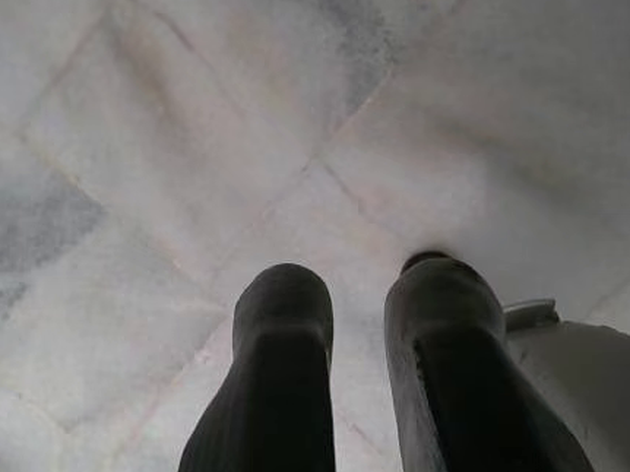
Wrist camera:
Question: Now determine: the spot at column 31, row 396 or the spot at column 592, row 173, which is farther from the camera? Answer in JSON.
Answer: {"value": "spot at column 31, row 396"}

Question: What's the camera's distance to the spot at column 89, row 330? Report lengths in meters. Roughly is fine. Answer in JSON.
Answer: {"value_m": 0.64}

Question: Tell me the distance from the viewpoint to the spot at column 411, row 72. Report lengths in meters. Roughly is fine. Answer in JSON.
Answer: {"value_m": 0.59}

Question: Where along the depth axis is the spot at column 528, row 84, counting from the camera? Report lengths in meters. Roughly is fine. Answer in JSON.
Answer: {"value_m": 0.58}

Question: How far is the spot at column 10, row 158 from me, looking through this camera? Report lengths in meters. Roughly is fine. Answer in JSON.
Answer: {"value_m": 0.63}

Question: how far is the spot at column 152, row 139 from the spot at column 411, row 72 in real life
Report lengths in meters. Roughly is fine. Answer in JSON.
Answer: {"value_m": 0.27}

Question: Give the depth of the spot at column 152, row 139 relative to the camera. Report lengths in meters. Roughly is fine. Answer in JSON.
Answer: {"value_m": 0.61}

